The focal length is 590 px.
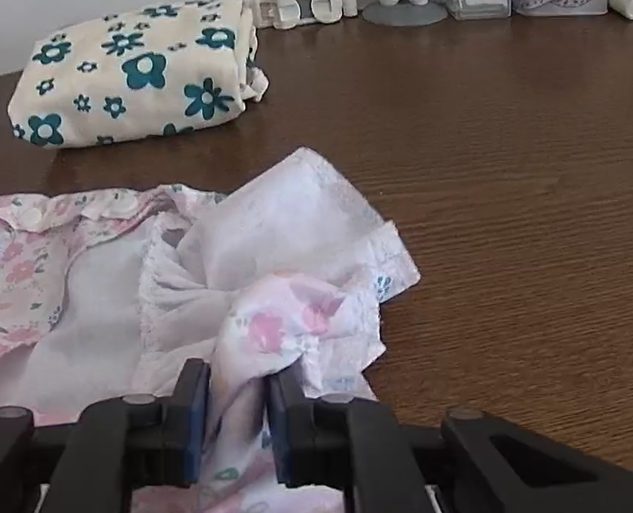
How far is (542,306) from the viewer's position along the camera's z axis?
0.232 metres

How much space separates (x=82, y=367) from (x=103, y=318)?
2.1cm

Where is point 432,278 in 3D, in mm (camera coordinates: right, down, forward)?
(50, 9, 251)

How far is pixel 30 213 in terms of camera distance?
288 millimetres

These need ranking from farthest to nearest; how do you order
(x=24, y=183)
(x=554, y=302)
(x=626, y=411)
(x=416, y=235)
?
1. (x=24, y=183)
2. (x=416, y=235)
3. (x=554, y=302)
4. (x=626, y=411)

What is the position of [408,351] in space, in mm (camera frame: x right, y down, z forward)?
(35, 36, 222)

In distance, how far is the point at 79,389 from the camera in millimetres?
186

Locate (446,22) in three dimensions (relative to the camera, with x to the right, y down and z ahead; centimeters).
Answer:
(12.4, -21.1, 50.8)

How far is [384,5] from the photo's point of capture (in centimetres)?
52.5

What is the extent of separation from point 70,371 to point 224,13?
0.969ft

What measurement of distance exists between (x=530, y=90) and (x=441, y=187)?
139mm

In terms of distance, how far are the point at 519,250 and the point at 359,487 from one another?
0.686ft

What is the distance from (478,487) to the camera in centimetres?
7.3

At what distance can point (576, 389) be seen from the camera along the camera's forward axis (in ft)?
0.649

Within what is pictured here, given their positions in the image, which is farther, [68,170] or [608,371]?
[68,170]

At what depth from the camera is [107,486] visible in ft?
0.220

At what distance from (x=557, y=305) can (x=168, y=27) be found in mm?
312

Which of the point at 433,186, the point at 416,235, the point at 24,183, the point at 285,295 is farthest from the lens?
the point at 24,183

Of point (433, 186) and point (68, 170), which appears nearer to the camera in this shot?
point (433, 186)

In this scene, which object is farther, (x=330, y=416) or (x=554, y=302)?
(x=554, y=302)

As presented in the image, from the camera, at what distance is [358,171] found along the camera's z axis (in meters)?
0.323

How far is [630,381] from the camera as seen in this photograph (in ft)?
0.643

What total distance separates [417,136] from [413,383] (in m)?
0.182
